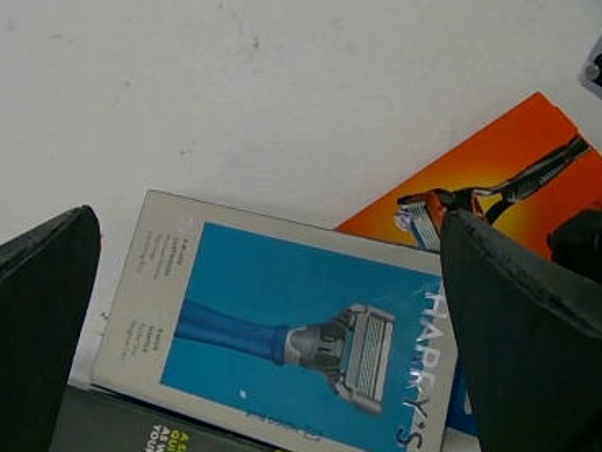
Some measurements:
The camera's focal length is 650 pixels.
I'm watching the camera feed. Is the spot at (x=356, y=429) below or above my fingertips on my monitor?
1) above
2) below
2) below
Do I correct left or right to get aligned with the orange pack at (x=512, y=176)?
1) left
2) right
2) right
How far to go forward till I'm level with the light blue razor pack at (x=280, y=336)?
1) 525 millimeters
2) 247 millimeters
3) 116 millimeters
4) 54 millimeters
4) 54 millimeters
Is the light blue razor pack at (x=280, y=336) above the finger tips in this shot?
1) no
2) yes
1) no
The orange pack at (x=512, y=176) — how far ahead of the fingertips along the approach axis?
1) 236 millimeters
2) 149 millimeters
2) 149 millimeters
